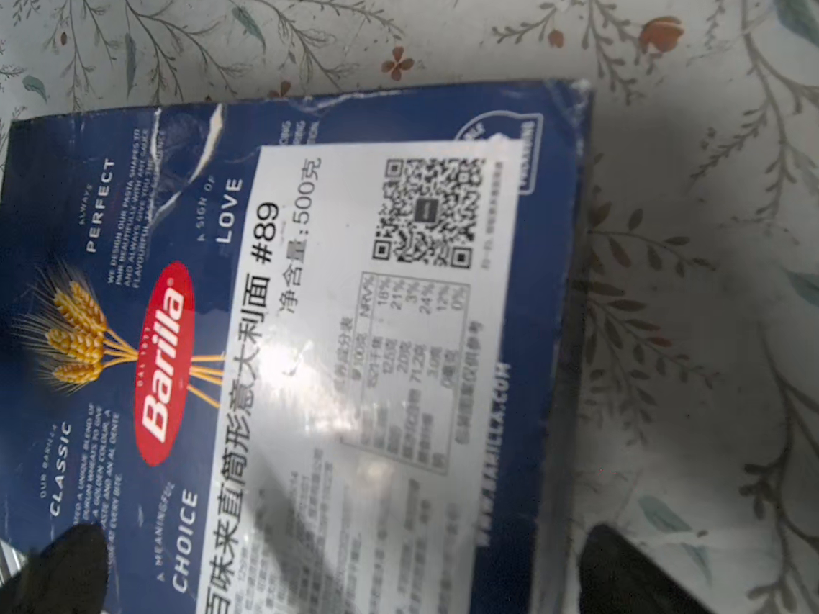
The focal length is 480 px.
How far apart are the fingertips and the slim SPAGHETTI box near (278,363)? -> 3.9 centimetres
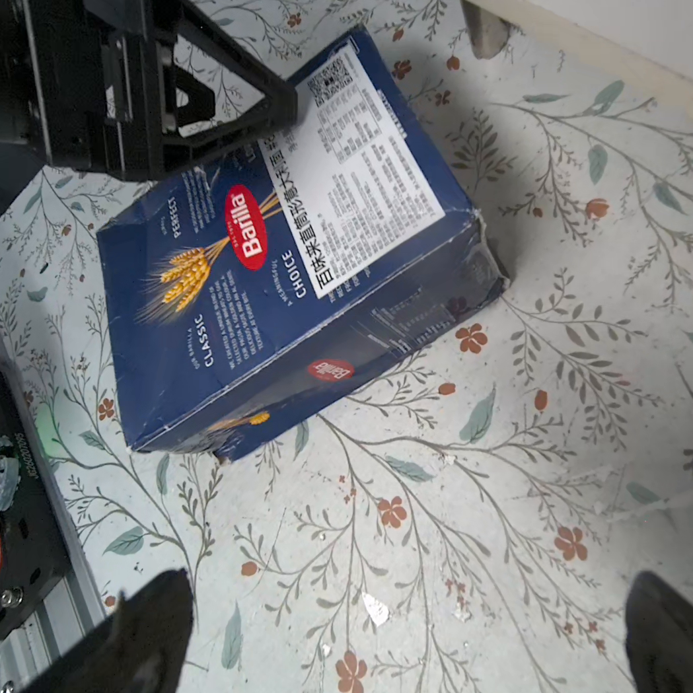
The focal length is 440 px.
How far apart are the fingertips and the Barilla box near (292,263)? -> 14.9 centimetres
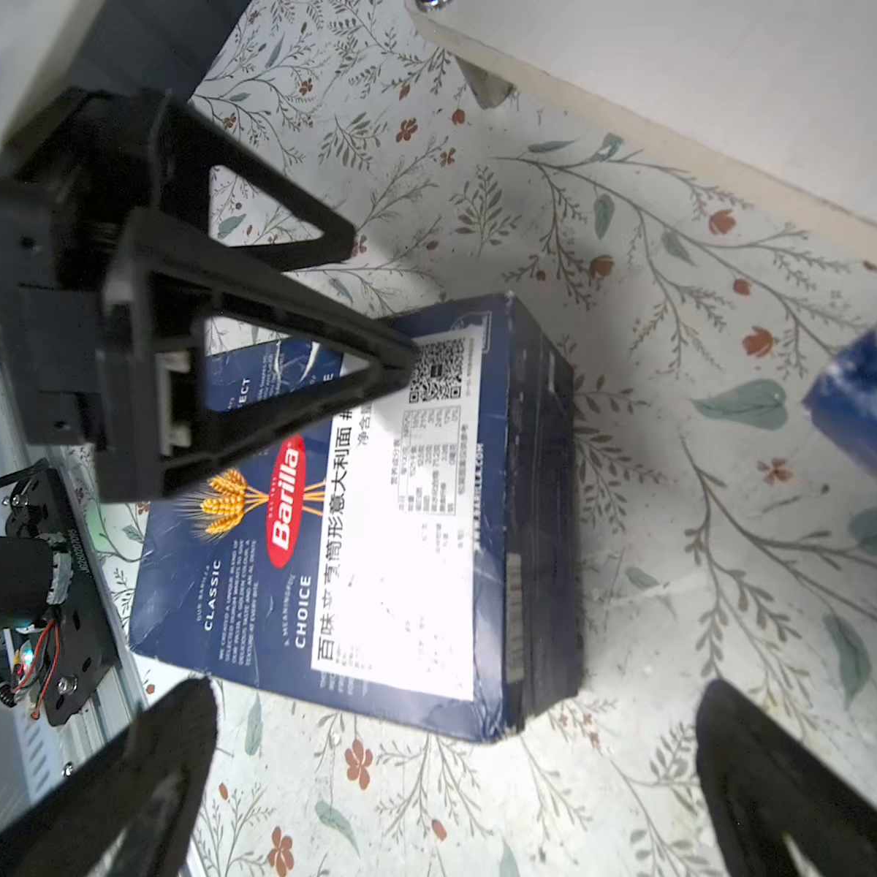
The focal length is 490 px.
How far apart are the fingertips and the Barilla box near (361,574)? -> 8.7 centimetres
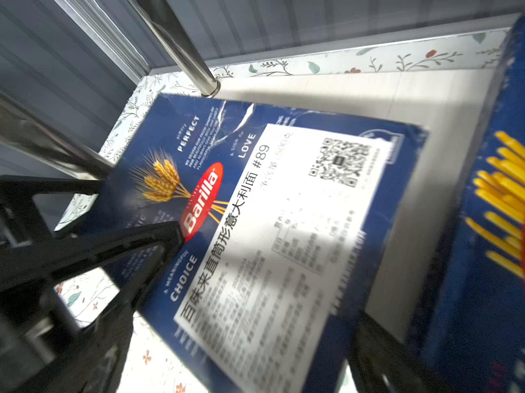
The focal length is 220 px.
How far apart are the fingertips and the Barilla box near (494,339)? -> 10.4 centimetres
